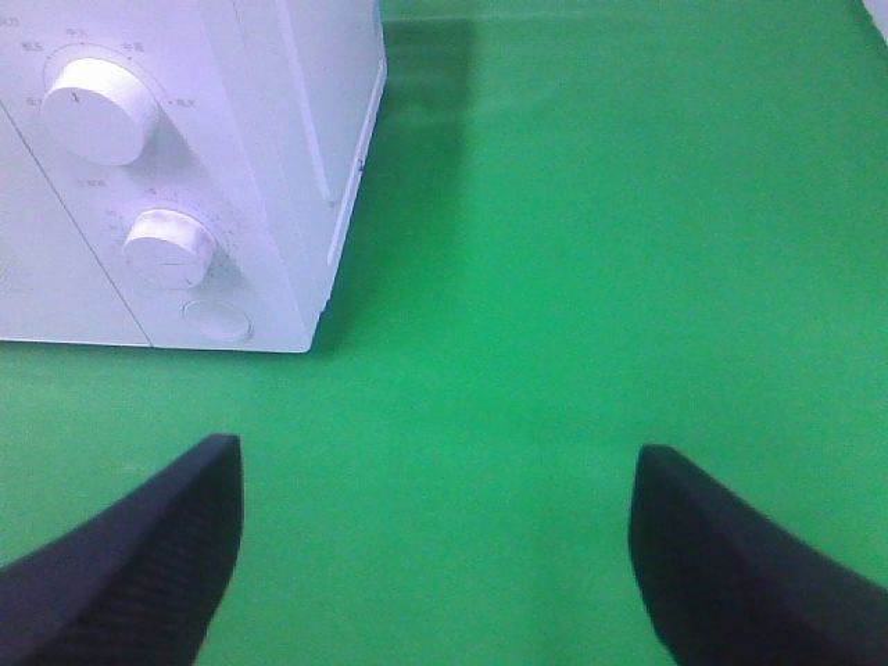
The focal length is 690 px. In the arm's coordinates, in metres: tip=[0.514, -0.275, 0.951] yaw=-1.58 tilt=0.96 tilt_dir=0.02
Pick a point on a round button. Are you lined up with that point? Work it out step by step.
Round button: pixel (97, 110)
Going straight down, the gripper lands at: (449, 665)
Offset right in the image ≈ -0.124 m
Offset up in the image ≈ 0.162 m
Image right, in the arm's axes = (cos(yaw), sin(yaw)) = (cos(-1.58), sin(-1.58)) = (-0.009, -1.000)
Image up, in the arm's axes = (-sin(yaw), cos(yaw)) = (1.000, -0.009)
Move = offset right × image right + offset up × image up = -0.124 × (-0.009, -1.000) + 0.162 × (1.000, -0.009) = (0.163, 0.123) m
Goal = tip + move = (0.514, -0.275) + (0.163, 0.123) = (0.677, -0.152) m
Distance to move = √(0.163² + 0.123²) = 0.204 m
Lined up (within 0.02 m)? 0.204 ≥ 0.02, so no
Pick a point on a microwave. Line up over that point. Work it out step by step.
Microwave: pixel (186, 138)
Going straight down, the gripper lands at: (449, 665)
Offset right in the image ≈ -0.103 m
Offset up in the image ≈ 0.173 m
Image right, in the arm's axes = (cos(yaw), sin(yaw)) = (cos(-1.58), sin(-1.58)) = (-0.009, -1.000)
Image up, in the arm's axes = (-sin(yaw), cos(yaw)) = (1.000, -0.009)
Move = offset right × image right + offset up × image up = -0.103 × (-0.009, -1.000) + 0.173 × (1.000, -0.009) = (0.174, 0.101) m
Goal = tip + move = (0.514, -0.275) + (0.174, 0.101) = (0.688, -0.174) m
Distance to move = √(0.174² + 0.101²) = 0.201 m
Lined up already (within 0.02 m)? 0.201 ≥ 0.02, so no
